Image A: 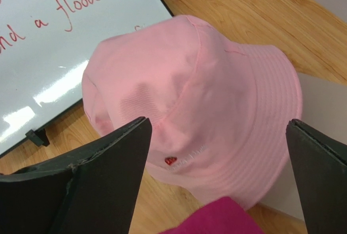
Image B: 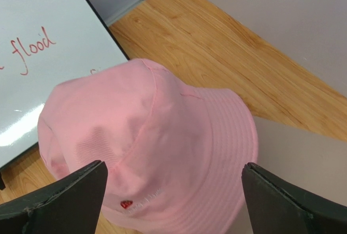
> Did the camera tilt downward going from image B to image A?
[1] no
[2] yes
[2]
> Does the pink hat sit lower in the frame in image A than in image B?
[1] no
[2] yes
[1]
